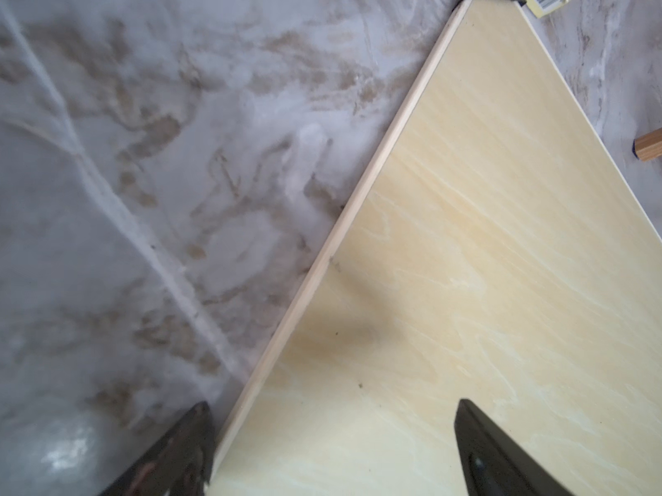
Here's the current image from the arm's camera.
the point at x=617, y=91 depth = 0.230 metres
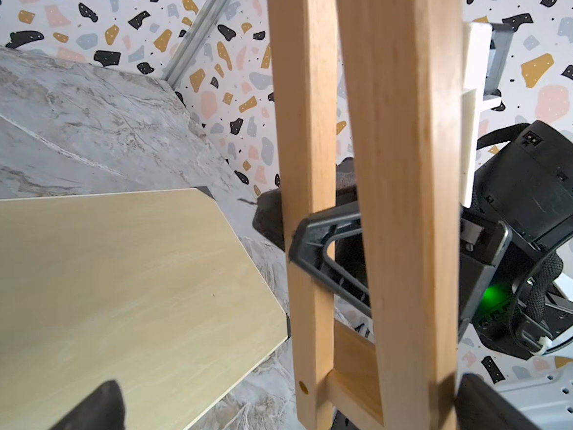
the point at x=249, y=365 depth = 0.465 metres
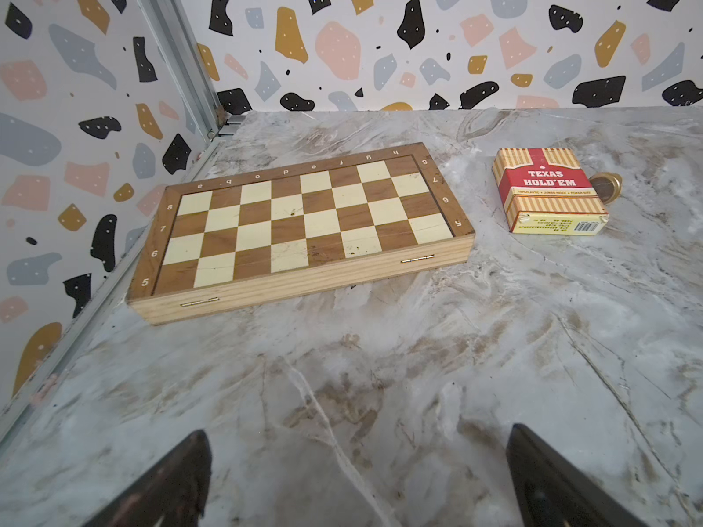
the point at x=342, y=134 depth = 0.366 metres
